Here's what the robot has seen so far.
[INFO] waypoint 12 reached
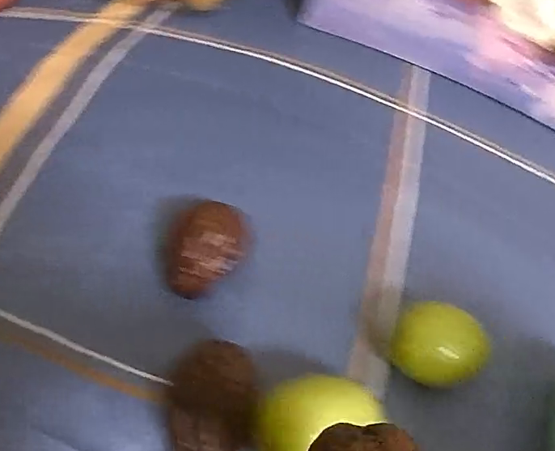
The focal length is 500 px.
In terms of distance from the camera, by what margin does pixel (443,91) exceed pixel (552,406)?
It's 138 mm farther away.
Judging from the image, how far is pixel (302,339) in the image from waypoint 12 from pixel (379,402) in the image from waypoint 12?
Roughly 45 mm.
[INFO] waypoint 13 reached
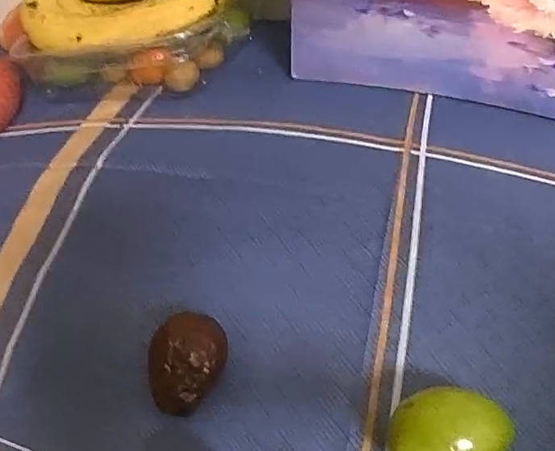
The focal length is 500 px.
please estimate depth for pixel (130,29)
Depth: 332 mm.
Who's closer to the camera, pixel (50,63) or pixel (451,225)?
Pixel (451,225) is the nearer one.
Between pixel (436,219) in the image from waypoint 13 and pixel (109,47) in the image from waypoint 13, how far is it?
roughly 260 mm
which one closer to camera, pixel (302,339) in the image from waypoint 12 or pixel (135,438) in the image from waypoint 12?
Pretty sure it's pixel (135,438) in the image from waypoint 12.
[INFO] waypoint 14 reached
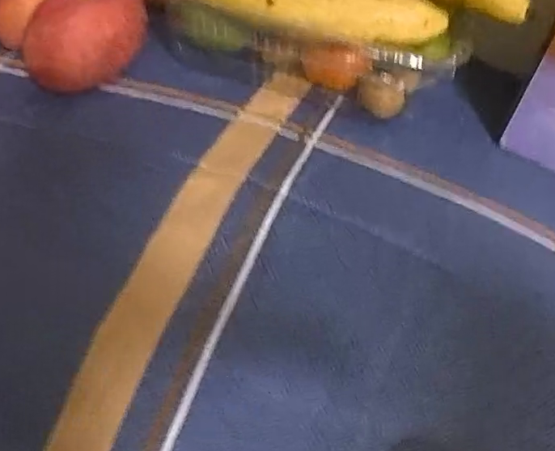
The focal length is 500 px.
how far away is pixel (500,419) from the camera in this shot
181 mm, roughly.
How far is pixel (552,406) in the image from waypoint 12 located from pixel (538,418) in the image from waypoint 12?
It comes to 13 mm.
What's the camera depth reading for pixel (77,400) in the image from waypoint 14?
Roughly 174 mm.
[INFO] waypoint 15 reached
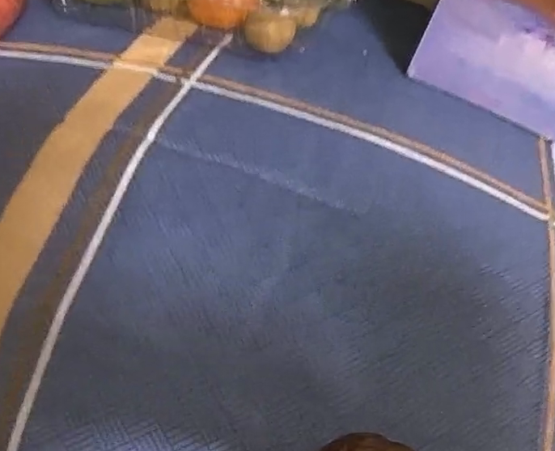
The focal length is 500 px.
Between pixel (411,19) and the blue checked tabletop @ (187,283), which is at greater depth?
Farther: pixel (411,19)
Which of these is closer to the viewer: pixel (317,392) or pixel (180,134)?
Pixel (317,392), I think.
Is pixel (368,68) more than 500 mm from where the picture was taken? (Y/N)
N
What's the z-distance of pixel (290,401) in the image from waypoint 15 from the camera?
Looks like 159 mm.
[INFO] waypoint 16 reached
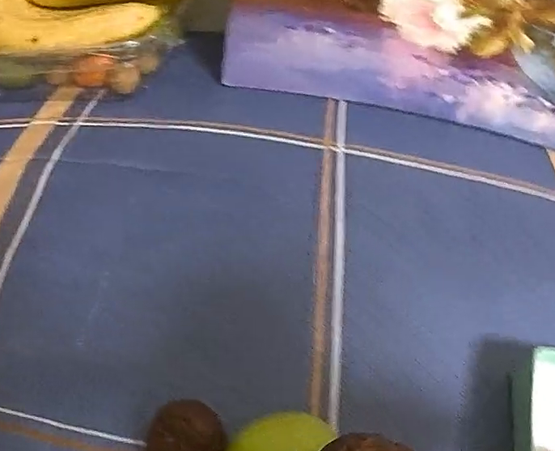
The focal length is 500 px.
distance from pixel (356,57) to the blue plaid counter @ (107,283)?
I'd say 256 mm.
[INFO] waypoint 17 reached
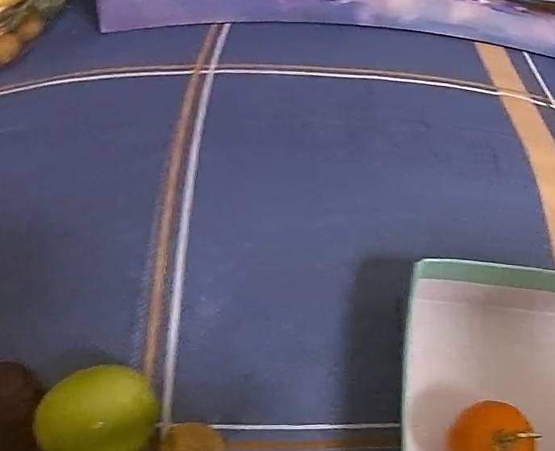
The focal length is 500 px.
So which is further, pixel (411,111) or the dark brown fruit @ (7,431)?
Pixel (411,111) sits farther back.
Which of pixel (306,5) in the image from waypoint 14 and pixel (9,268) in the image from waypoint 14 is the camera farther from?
I think pixel (306,5) in the image from waypoint 14.
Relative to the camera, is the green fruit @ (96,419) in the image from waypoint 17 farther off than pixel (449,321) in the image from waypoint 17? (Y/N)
N
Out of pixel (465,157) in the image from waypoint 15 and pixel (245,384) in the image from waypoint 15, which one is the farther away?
Pixel (465,157) in the image from waypoint 15 is further away.
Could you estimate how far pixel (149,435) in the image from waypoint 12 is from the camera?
Roughly 183 mm from the viewpoint.
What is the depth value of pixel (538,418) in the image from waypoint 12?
I'd estimate 217 mm.
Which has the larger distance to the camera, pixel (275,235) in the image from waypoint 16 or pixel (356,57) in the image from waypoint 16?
The farther one is pixel (356,57) in the image from waypoint 16.
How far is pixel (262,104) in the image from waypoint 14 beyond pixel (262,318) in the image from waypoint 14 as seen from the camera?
Estimated 85 mm.
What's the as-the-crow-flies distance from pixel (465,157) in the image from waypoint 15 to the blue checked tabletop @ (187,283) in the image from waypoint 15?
The distance is about 153 mm.
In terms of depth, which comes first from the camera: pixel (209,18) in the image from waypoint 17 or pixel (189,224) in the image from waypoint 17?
Pixel (189,224) in the image from waypoint 17 is closer.
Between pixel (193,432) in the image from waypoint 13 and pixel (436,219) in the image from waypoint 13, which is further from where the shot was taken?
Pixel (436,219) in the image from waypoint 13 is the more distant one.
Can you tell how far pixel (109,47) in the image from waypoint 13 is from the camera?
About 338 mm.
